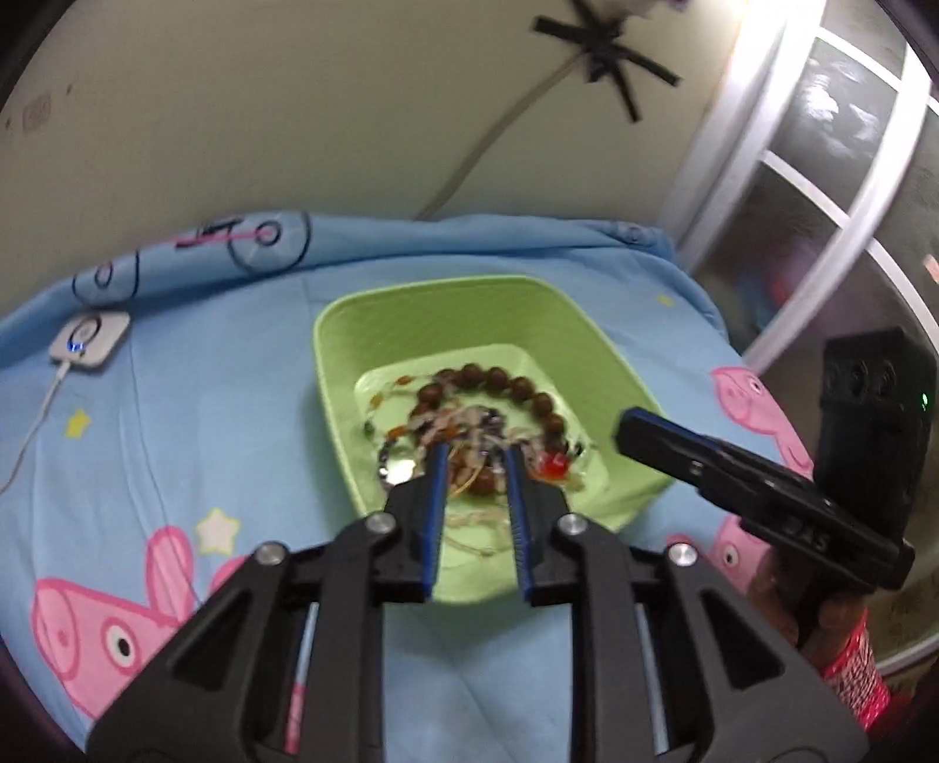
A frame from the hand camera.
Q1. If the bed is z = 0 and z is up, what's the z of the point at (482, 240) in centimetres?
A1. 2.5

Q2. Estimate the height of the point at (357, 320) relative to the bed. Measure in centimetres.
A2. 3.6

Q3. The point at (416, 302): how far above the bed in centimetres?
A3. 3.9

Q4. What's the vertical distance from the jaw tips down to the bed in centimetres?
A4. 6.8

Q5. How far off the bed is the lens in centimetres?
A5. 18.7

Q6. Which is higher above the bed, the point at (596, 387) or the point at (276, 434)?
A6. point at (596, 387)

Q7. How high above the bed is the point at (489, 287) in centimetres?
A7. 4.3

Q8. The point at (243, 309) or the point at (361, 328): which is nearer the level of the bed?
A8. point at (243, 309)

